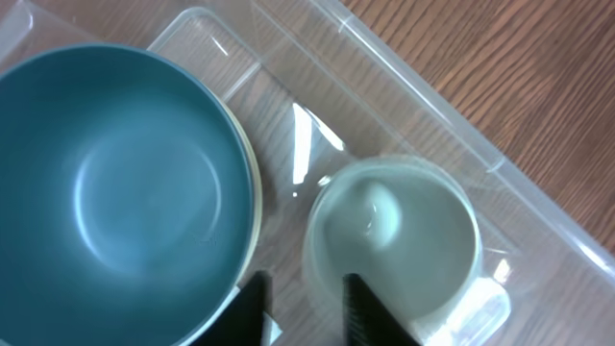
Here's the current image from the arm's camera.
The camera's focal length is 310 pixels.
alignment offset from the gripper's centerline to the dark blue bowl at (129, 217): 13.2 cm to the left, 5.7 cm down
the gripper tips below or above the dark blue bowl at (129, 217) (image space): below
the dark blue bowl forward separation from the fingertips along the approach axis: 12.0 cm
